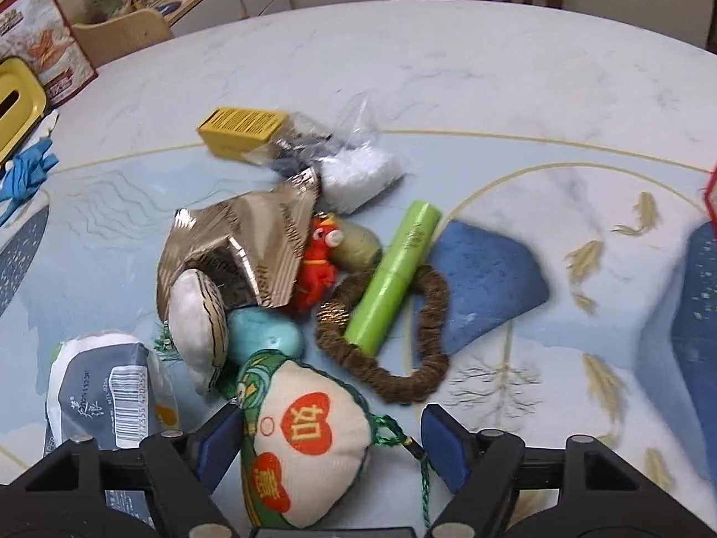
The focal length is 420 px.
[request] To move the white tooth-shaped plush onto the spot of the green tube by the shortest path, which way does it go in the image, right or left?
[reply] right
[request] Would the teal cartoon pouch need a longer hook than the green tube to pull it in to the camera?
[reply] no
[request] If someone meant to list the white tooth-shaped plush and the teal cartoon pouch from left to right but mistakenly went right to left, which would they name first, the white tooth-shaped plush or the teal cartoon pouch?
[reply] the teal cartoon pouch
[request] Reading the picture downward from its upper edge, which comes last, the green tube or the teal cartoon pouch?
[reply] the teal cartoon pouch
